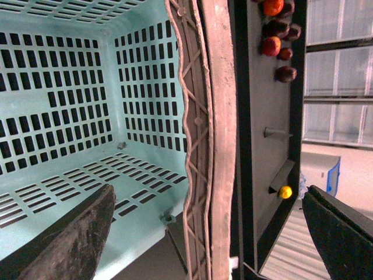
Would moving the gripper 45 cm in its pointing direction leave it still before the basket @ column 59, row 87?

No.

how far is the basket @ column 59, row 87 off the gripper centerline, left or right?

0.191 m left to line up with the basket @ column 59, row 87.

